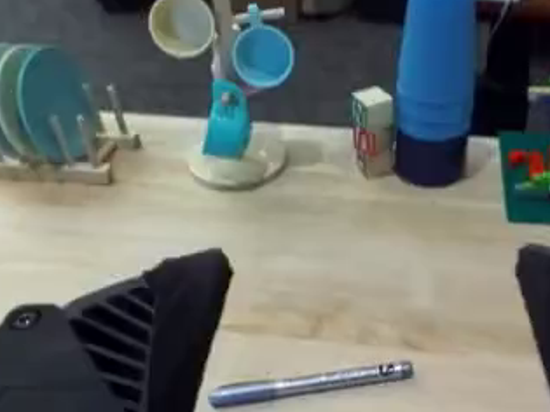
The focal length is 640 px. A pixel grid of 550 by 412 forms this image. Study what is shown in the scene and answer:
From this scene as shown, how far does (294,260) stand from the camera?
0.554 metres

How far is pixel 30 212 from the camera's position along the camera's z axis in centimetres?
64.4

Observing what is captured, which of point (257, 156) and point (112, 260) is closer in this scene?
point (112, 260)

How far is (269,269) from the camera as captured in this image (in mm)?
549

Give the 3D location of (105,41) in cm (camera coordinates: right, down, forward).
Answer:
(-80.8, -80.2, 327.3)

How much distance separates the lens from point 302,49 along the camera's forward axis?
9.936ft

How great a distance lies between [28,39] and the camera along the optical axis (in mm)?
3352

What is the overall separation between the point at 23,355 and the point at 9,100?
548 mm

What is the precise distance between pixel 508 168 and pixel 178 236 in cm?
33.3

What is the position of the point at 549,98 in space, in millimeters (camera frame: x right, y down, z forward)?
(264, -105, 589)

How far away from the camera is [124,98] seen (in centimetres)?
276.9

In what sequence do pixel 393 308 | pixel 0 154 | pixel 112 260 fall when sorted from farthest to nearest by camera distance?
1. pixel 0 154
2. pixel 112 260
3. pixel 393 308

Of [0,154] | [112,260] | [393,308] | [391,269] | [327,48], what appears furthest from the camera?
[327,48]

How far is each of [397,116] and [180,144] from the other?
25.0 centimetres

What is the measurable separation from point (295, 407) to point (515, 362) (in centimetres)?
16.2

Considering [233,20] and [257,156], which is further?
[257,156]

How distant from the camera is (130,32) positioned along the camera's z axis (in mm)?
3336

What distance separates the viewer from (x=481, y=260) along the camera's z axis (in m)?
0.531

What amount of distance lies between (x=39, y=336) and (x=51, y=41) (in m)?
3.435

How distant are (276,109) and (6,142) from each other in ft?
6.522

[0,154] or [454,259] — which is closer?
[454,259]

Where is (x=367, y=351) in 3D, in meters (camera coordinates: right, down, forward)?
(0.069, 0.108, 0.467)

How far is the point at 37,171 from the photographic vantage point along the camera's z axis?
2.238 feet
